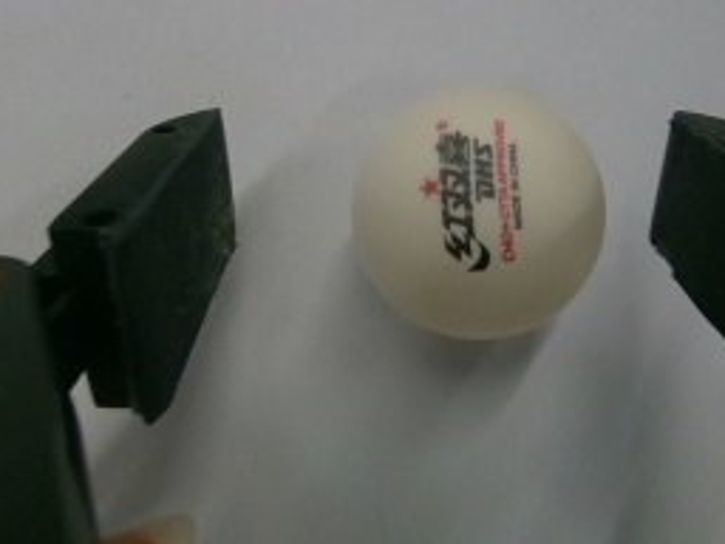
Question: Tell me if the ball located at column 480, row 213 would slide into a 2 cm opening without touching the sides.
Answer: no

